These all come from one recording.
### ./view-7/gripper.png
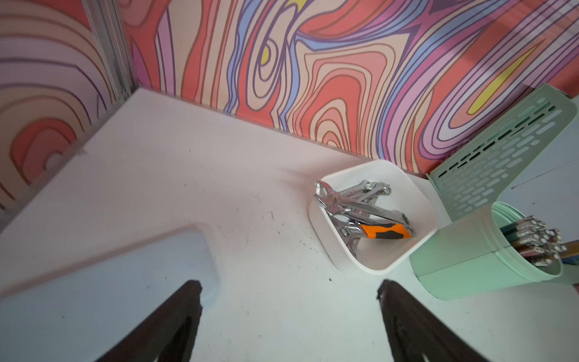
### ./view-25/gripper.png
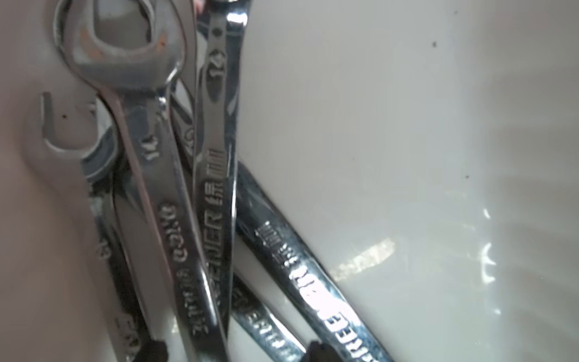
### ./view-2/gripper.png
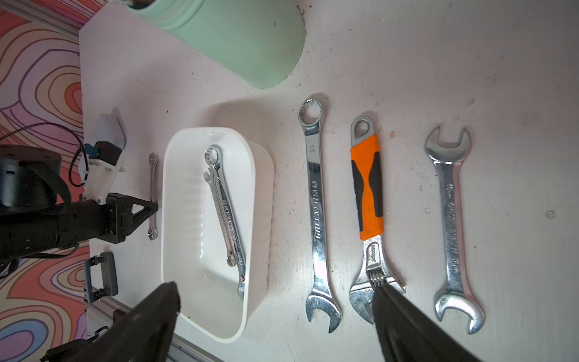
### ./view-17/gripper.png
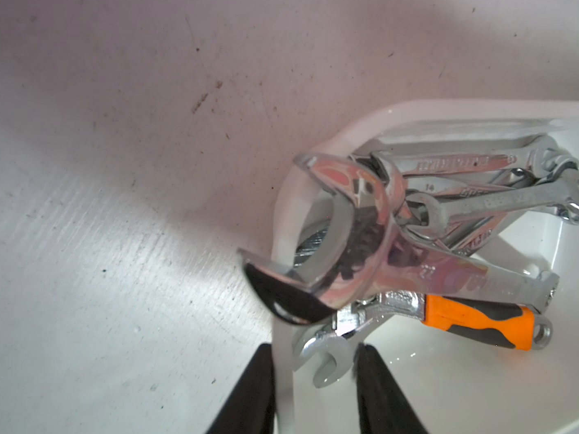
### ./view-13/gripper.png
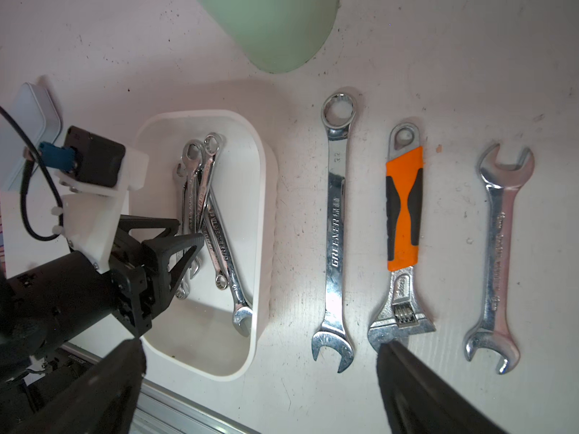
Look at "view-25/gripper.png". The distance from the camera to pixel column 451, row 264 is 13.6cm.
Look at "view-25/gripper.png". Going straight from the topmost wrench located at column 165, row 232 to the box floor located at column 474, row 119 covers 10.1cm.
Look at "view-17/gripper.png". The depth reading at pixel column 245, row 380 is 7.9cm.
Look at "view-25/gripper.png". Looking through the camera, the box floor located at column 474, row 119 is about 12.4cm away.
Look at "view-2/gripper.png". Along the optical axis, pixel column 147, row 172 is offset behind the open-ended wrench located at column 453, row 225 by 24.6cm.
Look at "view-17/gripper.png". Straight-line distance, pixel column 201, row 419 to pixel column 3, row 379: 8.8cm.
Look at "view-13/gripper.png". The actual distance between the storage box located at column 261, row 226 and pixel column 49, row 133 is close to 43.0cm.
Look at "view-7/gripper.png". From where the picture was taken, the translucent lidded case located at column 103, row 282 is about 21.0cm away.
